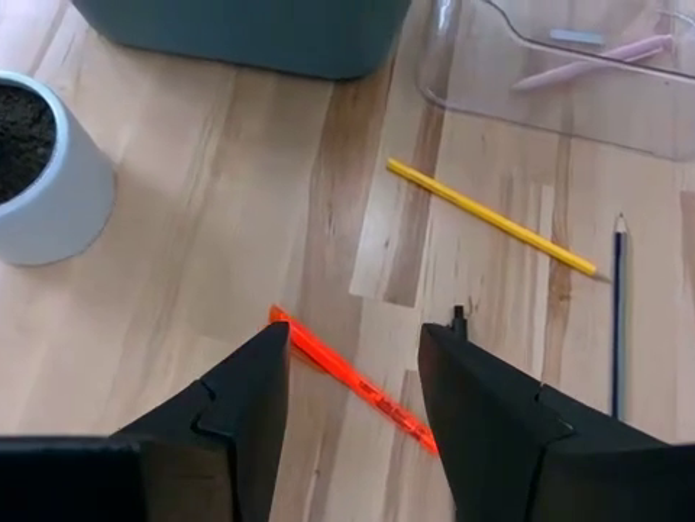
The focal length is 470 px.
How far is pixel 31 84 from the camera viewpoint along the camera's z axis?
25.8 centimetres

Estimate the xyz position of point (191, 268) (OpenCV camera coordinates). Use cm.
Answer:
(-10.4, 0.5, 30.8)

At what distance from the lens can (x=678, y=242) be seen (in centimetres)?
34.9

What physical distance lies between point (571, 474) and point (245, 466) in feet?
0.133

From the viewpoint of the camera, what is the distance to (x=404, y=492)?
28.1cm

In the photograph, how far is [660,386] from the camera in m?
0.316

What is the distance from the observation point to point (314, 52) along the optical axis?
32.7 centimetres

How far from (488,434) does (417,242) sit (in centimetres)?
25.8

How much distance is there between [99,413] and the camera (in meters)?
0.278

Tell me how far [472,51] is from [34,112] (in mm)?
320

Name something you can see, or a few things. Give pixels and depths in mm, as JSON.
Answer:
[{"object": "red pen", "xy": [354, 380], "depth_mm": 292}]

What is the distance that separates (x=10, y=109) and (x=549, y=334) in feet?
1.193

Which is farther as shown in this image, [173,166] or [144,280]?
[173,166]

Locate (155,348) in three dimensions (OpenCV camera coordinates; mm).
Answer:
(-122, 56, 291)

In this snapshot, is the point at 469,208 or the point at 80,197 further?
the point at 469,208

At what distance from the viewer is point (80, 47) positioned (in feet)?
1.154

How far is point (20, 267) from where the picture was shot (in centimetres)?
29.7

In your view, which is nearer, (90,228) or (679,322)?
(90,228)
